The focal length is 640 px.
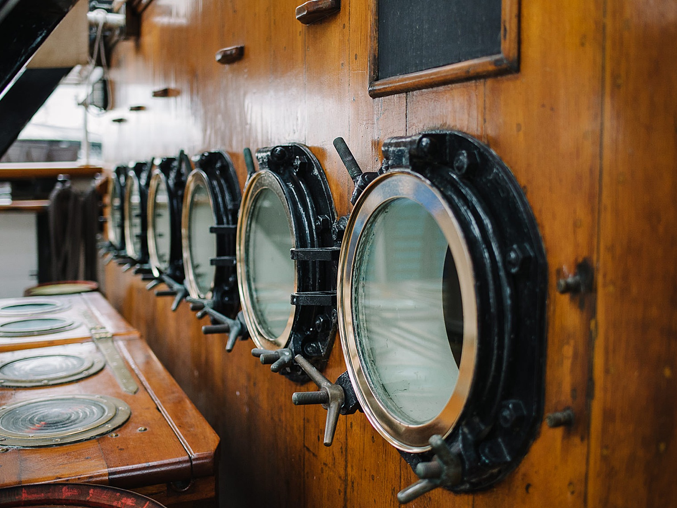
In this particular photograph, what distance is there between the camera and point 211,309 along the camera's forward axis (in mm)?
2525

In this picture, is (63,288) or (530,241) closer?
(530,241)

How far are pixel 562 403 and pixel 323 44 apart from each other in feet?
3.76

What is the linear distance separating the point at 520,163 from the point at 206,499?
54.1 inches

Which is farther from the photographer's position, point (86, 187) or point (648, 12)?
point (86, 187)

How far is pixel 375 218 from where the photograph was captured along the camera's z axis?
138 centimetres

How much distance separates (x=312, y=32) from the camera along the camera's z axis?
1779mm

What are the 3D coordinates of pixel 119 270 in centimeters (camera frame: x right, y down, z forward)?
(-182, 14, 522)

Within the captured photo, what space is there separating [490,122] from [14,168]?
5753 millimetres

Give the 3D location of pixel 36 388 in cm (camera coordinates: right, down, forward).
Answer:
(-117, 52, 243)

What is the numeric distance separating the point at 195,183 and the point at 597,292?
2.03m

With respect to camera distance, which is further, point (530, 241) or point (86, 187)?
point (86, 187)

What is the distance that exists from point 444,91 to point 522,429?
64 cm

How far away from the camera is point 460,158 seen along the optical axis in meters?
1.13

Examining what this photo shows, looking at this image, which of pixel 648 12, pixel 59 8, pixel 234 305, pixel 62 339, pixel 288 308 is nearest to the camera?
pixel 648 12

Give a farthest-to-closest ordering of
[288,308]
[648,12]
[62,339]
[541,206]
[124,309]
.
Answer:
[124,309] → [62,339] → [288,308] → [541,206] → [648,12]

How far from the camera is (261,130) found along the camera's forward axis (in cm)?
219

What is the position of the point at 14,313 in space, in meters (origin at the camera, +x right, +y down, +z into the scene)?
(-2.02, 0.37, 3.90)

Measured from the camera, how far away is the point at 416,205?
127 centimetres

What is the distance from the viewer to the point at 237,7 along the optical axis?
2331mm

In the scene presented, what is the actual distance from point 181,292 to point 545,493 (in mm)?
2245

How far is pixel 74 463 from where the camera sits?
5.71 ft

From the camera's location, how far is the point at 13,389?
95.1 inches
